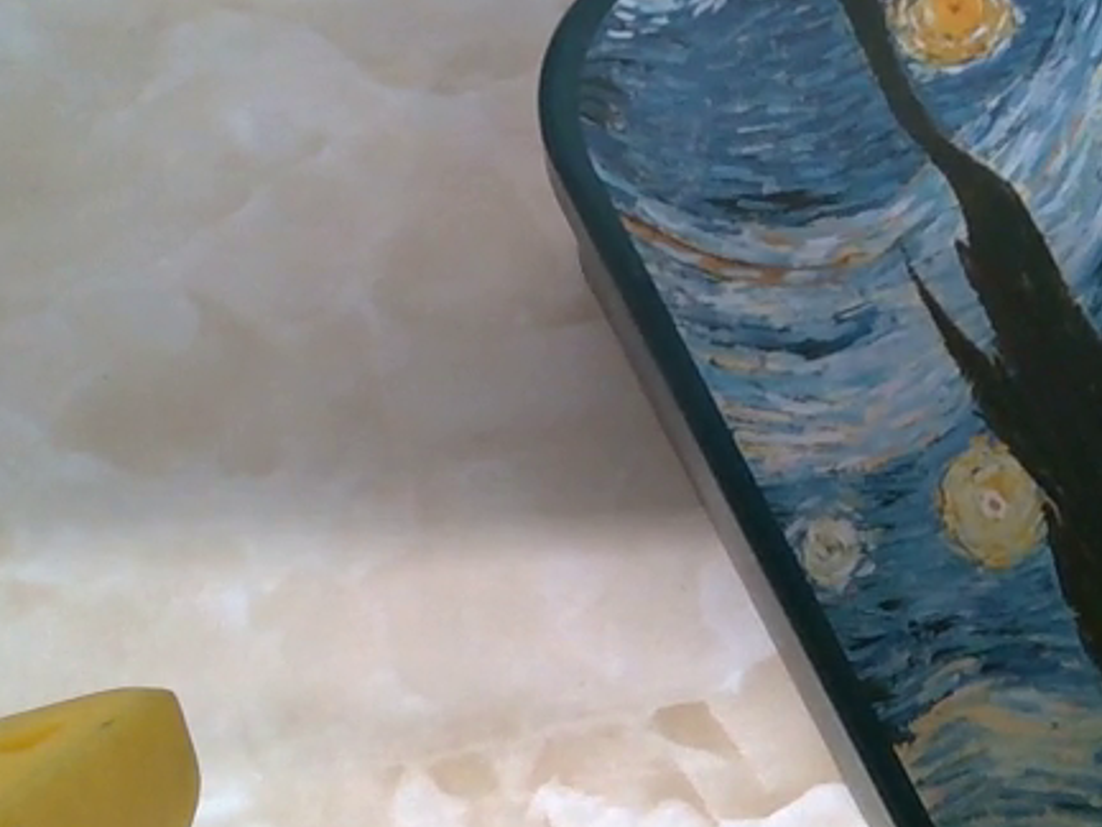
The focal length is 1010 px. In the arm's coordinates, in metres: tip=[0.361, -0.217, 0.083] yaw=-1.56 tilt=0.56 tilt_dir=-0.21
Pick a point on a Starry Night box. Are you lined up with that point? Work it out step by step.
Starry Night box: at (1042, 185)
Going straight down, the gripper lands at: (635, 632)
Gap right in the picture ~ 0.033 m
Gap up in the picture ~ 0.053 m
Picture right, in the arm's axes = (cos(yaw), sin(yaw)) = (cos(-1.56), sin(-1.56)) = (0.011, -1.000)
Picture up, in the arm's axes = (-sin(yaw), cos(yaw)) = (1.000, 0.011)
Move = gap right * picture right + gap up * picture up = 0.033 * (0.011, -1.000) + 0.053 * (1.000, 0.011) = (0.053, -0.032) m
New position = tip + move = (0.361, -0.217) + (0.053, -0.032) = (0.414, -0.249) m
Length of the move = sqrt(0.053**2 + (-0.032)**2) = 0.062 m
Lined up (within 0.02 m)? 0.062 >= 0.02, so no
